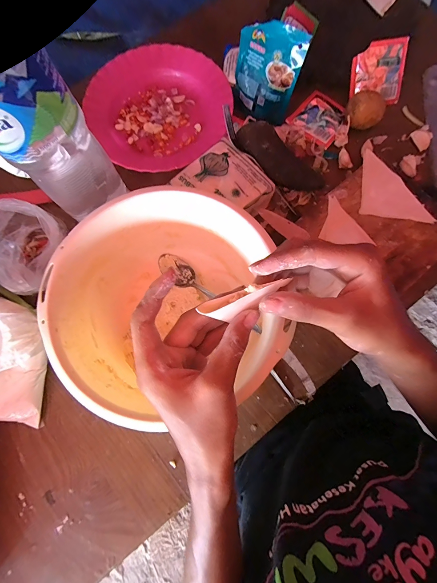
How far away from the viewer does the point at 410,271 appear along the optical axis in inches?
14.56

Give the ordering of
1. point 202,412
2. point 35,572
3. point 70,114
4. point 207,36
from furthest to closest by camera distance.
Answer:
point 207,36
point 35,572
point 70,114
point 202,412

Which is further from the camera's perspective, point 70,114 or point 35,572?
point 35,572

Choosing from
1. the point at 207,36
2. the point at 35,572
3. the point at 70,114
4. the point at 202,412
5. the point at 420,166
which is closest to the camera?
the point at 202,412

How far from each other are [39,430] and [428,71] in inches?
31.03

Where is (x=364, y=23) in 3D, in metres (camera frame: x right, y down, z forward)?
(0.253, -0.464, 0.487)

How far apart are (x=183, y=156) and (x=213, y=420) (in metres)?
0.36

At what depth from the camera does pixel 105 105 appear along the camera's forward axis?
1.447ft

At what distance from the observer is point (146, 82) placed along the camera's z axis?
1.505 ft

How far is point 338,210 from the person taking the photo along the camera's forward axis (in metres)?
0.39

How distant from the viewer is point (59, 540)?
0.32 metres

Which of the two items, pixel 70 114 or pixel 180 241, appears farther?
pixel 180 241

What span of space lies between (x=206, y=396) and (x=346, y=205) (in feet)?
1.10

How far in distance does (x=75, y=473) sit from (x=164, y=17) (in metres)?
0.94

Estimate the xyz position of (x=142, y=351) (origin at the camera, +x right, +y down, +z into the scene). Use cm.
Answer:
(-5.2, 4.1, 19.0)

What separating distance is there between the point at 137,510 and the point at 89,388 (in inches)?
6.95

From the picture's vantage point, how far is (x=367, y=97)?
396 millimetres

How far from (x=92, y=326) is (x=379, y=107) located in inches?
19.51

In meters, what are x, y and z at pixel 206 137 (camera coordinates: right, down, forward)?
(-0.019, -0.231, 0.423)

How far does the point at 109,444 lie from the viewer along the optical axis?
13.54 inches

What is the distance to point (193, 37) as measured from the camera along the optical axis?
0.51 meters

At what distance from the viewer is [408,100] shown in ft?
1.43
